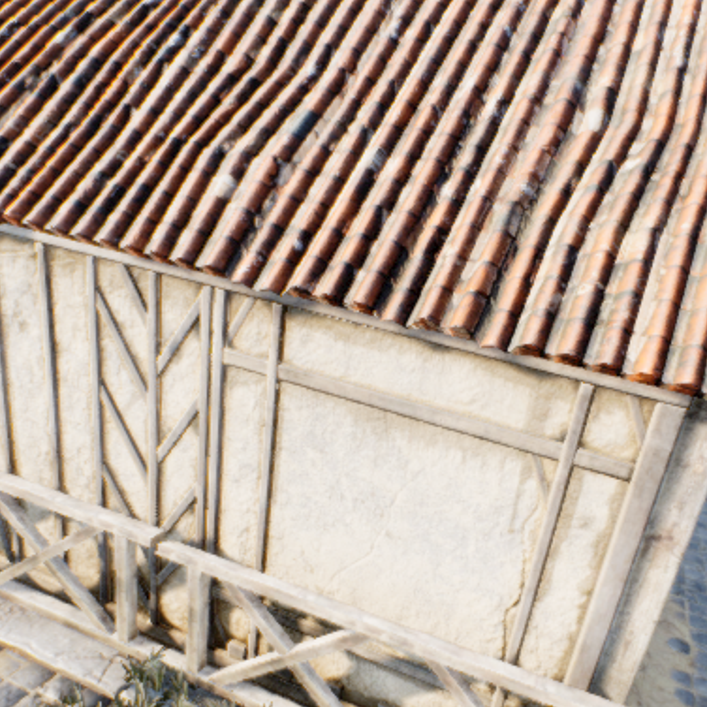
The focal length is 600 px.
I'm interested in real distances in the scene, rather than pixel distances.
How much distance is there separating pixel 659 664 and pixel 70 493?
5194 mm

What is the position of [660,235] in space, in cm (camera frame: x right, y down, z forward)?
(165, -62, 312)

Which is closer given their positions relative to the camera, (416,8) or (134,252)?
(134,252)

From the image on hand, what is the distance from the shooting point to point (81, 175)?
4388mm

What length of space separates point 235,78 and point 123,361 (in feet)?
6.91

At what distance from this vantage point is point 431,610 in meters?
3.59

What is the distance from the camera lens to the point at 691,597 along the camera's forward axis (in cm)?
588

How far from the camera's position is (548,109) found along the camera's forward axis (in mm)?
3855

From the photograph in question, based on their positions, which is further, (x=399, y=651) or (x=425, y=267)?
(x=399, y=651)

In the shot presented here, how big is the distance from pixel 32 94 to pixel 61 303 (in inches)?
63.9

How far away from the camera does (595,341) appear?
286 cm

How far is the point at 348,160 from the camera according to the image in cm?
395

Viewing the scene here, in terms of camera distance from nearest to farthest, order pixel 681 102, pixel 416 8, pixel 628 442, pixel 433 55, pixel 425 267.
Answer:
pixel 628 442, pixel 425 267, pixel 681 102, pixel 433 55, pixel 416 8

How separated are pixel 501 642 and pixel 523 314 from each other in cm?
200

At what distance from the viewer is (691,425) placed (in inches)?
109

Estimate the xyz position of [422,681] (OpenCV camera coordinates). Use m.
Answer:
(0.45, 2.17, 3.68)

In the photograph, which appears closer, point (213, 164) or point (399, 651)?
point (399, 651)

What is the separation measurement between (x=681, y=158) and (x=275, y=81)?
2.69 meters

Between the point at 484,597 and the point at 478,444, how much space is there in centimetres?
98

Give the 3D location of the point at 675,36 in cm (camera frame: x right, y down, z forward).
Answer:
(210, -202, 395)

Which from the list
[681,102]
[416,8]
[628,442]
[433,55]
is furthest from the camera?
[416,8]

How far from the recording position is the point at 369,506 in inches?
144

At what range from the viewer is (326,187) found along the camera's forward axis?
3841 millimetres
